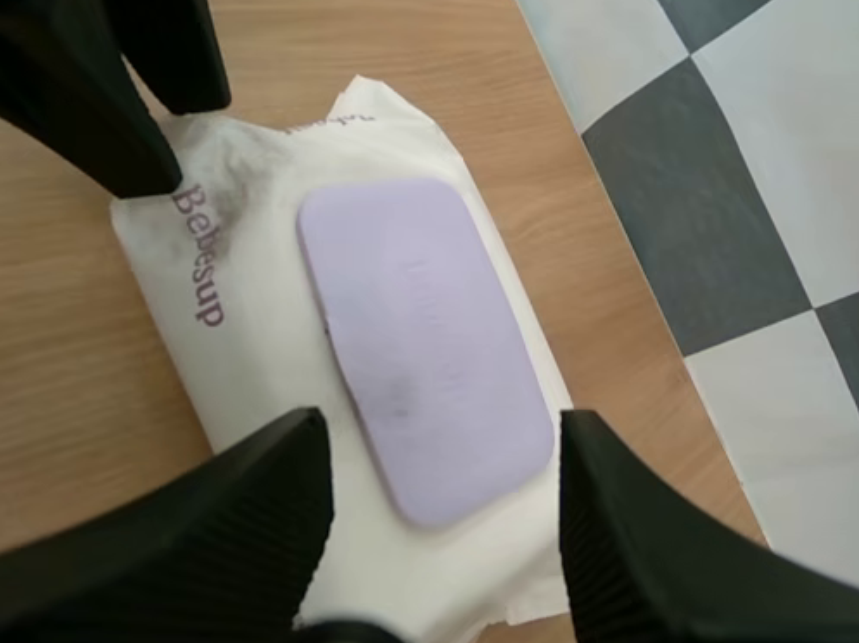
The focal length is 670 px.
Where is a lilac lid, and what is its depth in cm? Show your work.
Position in the image: (426, 348)
Endpoints: (367, 186), (488, 502)
Span in the image = sqrt((488 - 367)**2 + (502 - 186)**2) = 338 px
True span ~ 10.8 cm
Depth = focal length * true span / span in the image = 670 * 10.8 / 338 = 21.4 cm
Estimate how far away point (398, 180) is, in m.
0.232
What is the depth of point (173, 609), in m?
0.077
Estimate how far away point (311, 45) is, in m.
0.333
